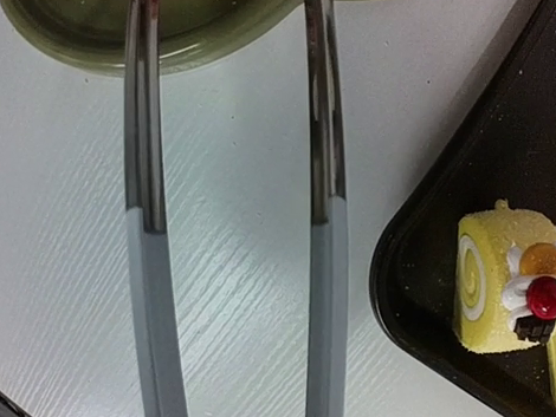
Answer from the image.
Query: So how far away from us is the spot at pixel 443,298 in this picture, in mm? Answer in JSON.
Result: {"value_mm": 175}
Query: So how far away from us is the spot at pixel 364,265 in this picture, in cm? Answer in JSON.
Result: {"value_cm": 17.5}
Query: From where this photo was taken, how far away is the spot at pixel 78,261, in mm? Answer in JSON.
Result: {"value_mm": 181}
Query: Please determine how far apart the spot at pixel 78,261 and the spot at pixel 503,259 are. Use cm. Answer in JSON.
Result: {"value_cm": 18.5}
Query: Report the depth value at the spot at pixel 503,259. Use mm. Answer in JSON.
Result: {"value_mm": 128}
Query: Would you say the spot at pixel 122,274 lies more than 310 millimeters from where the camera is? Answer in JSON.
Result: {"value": false}
